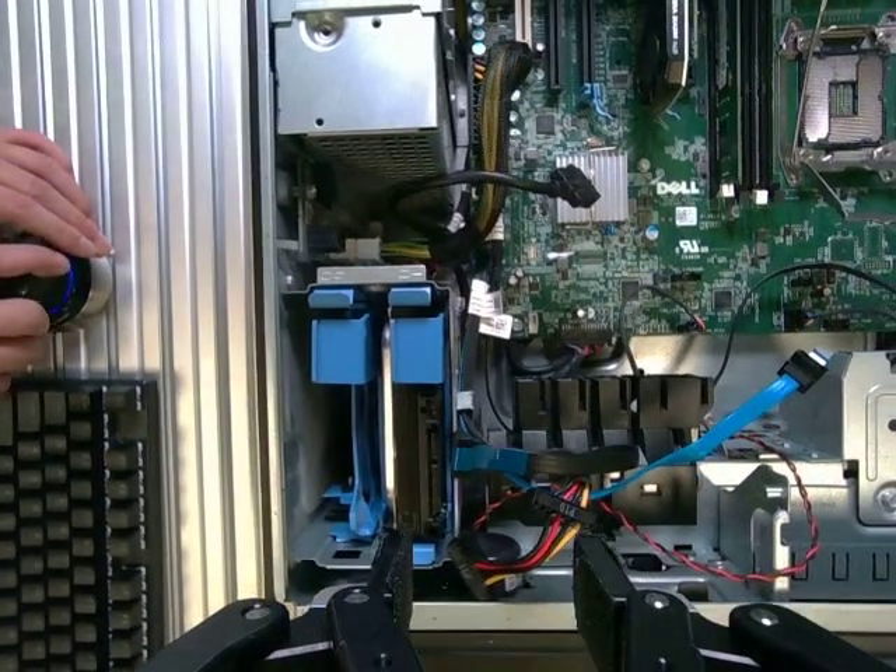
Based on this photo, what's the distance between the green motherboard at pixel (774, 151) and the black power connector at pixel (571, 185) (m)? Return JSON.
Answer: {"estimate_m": 0.160}
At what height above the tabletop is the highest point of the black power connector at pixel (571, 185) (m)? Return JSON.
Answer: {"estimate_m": 0.096}
